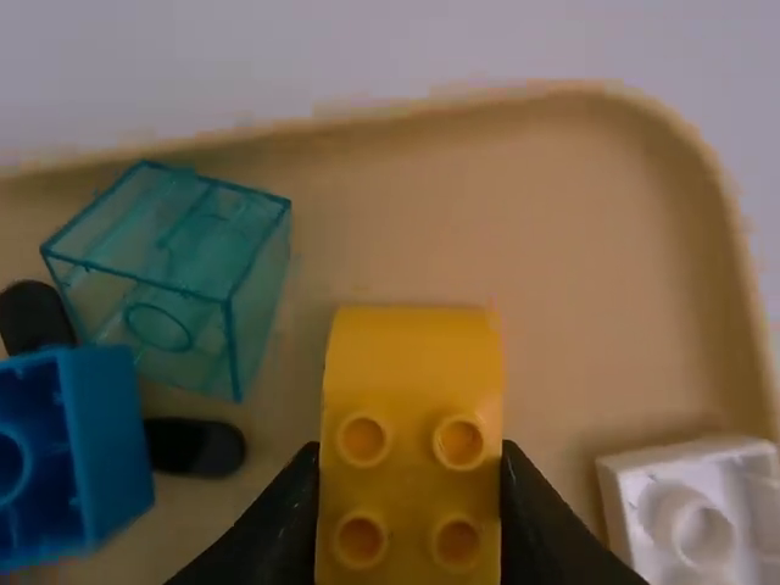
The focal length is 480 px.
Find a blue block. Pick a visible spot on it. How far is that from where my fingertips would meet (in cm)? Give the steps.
Where the fingertips would meet: pixel (402, 469), depth: about 9.5 cm
Blue block: pixel (74, 457), depth: about 7.5 cm
Ahead = object depth - fingertip depth = 7.5 - 9.5 = -2.0 cm
Right of the fingertips: about -5.3 cm
Down from the fingertips: about -0.9 cm
Total distance = sqrt(ahead^2 + right^2 + down^2) = sqrt((-2.0)^2 + (-5.3)^2 + (-0.9)^2) = 5.7 cm
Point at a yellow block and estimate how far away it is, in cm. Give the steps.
Pixel: (410, 451)
Edge pixels: (321, 445), (499, 448)
Size in the image = sqrt((499 - 321)^2 + (448 - 445)^2) = 178 px
Real size: about 3.1 cm
Depth = focal length * real size / size in the image = 480 * 3.1 / 178 = 8.4 cm
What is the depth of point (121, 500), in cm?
8.5
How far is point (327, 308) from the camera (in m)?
0.104
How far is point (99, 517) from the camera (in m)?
0.079
